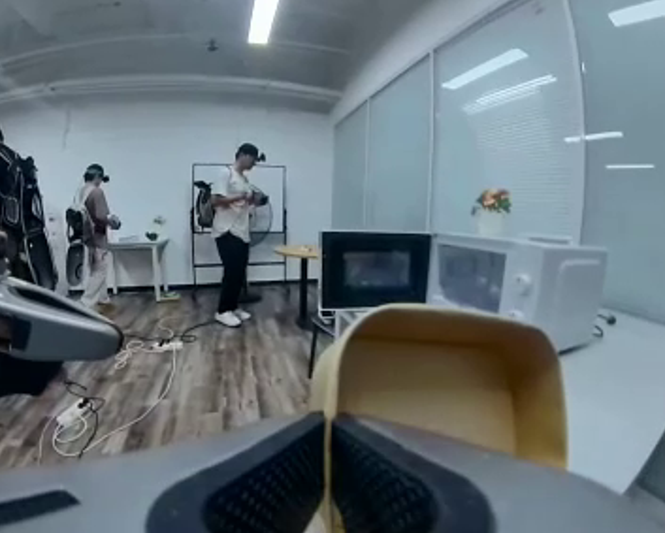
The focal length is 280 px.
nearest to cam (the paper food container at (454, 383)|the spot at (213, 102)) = the paper food container at (454, 383)
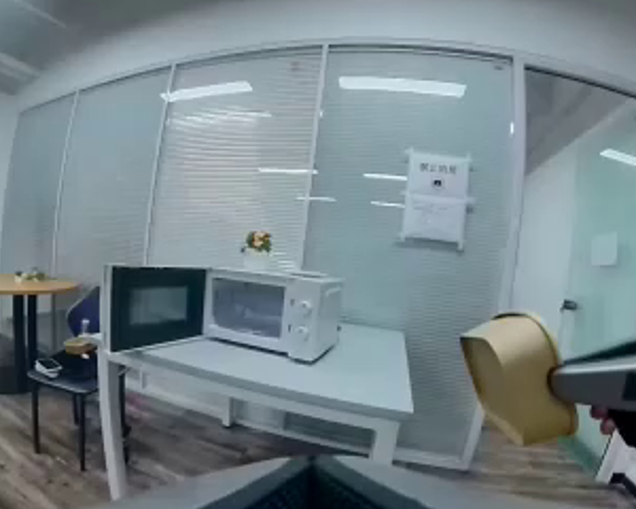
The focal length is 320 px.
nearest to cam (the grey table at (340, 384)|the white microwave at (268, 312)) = the grey table
